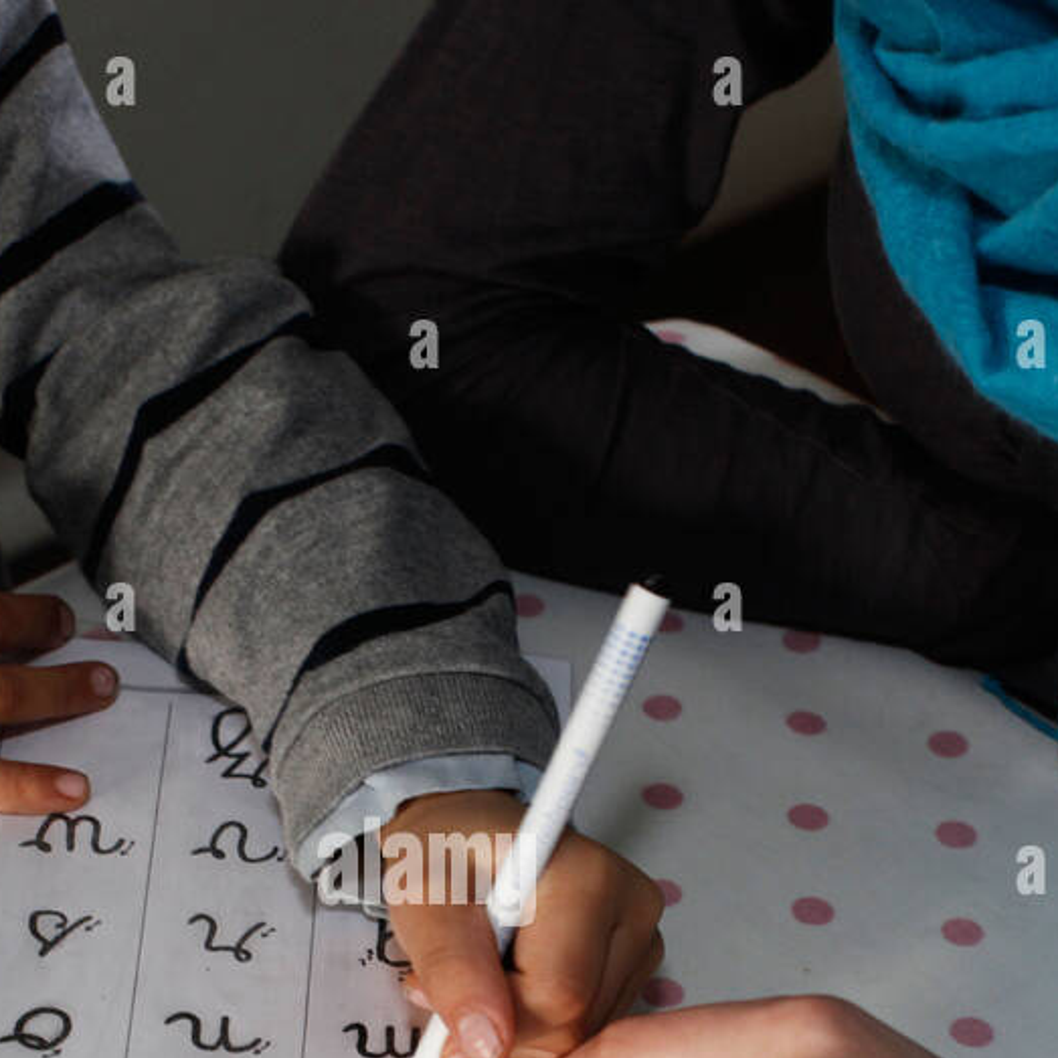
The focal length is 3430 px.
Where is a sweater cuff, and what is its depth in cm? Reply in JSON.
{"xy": [397, 737], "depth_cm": 81.8}
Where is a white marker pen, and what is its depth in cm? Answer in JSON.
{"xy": [551, 812], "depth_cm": 74.8}
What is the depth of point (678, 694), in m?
0.889
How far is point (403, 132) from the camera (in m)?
0.920
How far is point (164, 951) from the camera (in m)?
0.802
